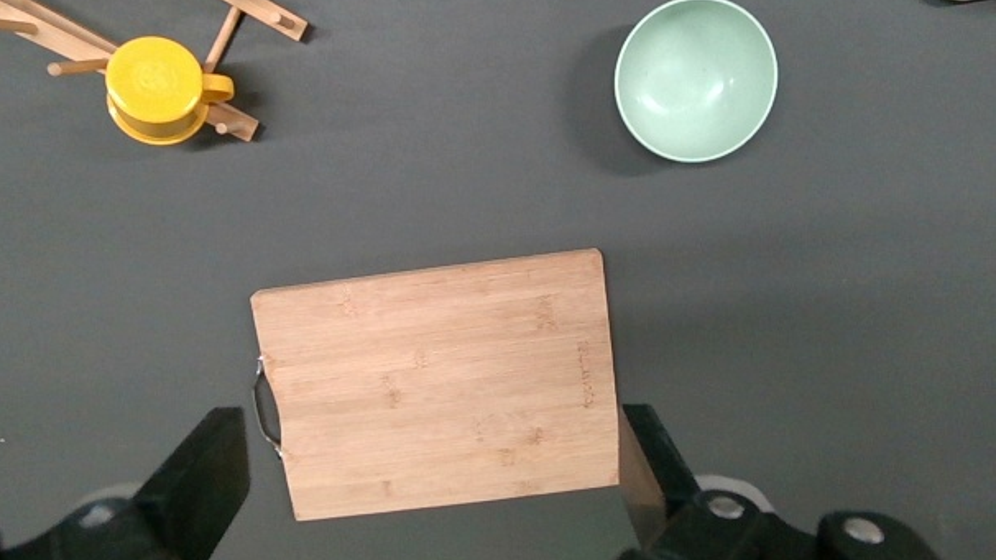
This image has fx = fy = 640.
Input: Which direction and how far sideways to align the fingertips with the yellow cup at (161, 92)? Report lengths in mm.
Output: Just about 225 mm left.
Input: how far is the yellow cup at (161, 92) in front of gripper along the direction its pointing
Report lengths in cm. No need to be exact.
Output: About 32 cm, forward only.
